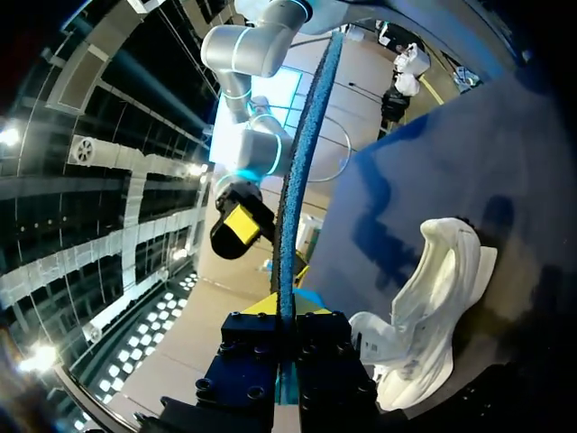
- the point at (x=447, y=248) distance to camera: 0.2 m.
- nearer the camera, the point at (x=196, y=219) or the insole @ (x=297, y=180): The insole @ (x=297, y=180).
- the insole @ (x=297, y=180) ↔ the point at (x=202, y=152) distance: 7.1 m.
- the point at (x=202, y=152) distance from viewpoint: 6.0 m.
